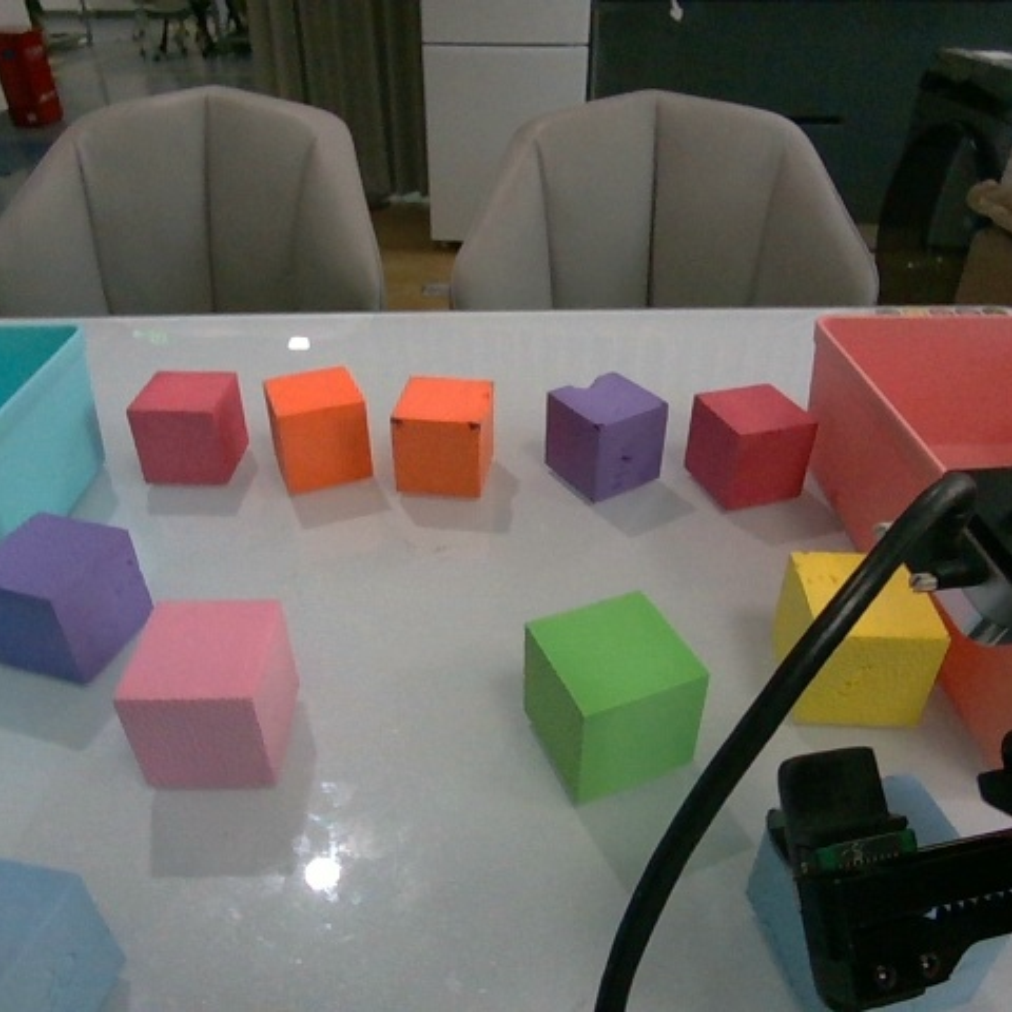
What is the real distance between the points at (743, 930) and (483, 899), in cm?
10.7
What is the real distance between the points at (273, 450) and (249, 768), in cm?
28.9
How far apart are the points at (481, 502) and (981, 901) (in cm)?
40.5
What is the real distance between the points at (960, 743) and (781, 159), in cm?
79.6
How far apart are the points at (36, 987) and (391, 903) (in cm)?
12.7
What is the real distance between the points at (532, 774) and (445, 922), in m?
0.086
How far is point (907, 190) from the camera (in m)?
2.227
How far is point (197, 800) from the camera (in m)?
0.372
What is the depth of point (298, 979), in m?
0.312
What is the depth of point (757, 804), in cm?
21.3
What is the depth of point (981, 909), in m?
0.200
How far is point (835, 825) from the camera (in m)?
0.205
